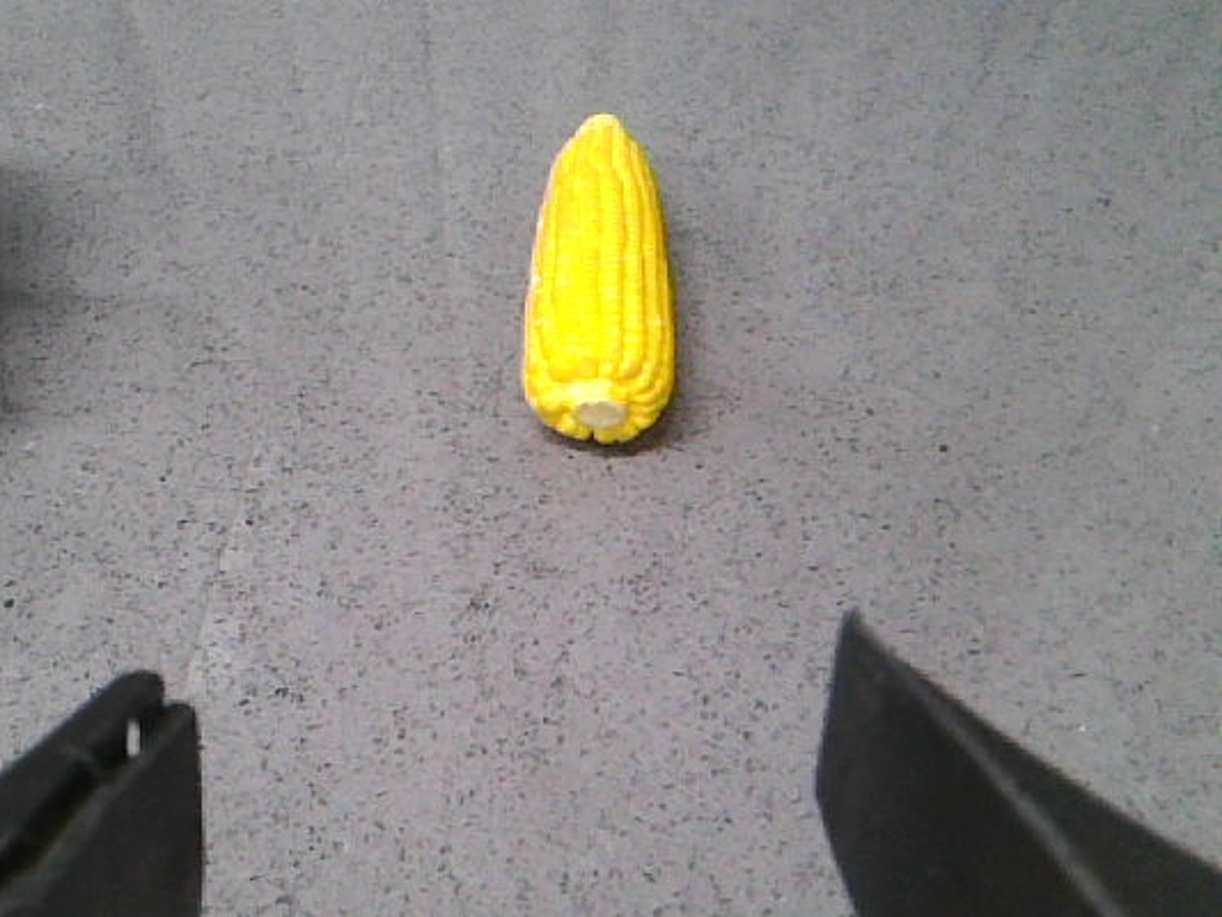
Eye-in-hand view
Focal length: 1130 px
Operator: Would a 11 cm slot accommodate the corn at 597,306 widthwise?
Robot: Yes.
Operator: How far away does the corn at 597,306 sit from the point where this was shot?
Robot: The depth is 37.6 cm.
